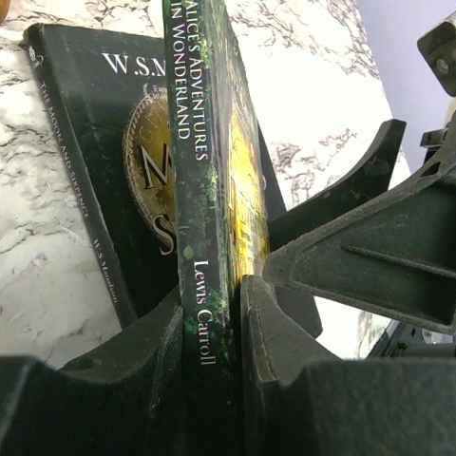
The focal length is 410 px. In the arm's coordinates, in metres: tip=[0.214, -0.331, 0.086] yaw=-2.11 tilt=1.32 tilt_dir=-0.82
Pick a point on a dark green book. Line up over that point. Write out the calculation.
Dark green book: at (221, 223)
Where the gripper would land: (107, 306)
Gap right in the image ≈ -0.028 m, after correcting for the viewing angle (in raw pixels, the point is right of the landing spot)
Gap up in the image ≈ 0.009 m
Image right, in the arm's axes = (cos(yaw), sin(yaw)) = (cos(-2.11), sin(-2.11)) = (-0.513, -0.858)
Image up, in the arm's axes = (-sin(yaw), cos(yaw)) = (0.858, -0.513)
Move = gap right × image right + gap up × image up = -0.028 × (-0.513, -0.858) + 0.009 × (0.858, -0.513) = (0.022, 0.019) m
Target = tip + move = (0.214, -0.331) + (0.022, 0.019) = (0.236, -0.312) m
Distance to move = √(0.022² + 0.019²) = 0.029 m
Lined up before moving (within 0.02 m)? 0.029 ≥ 0.02, so no
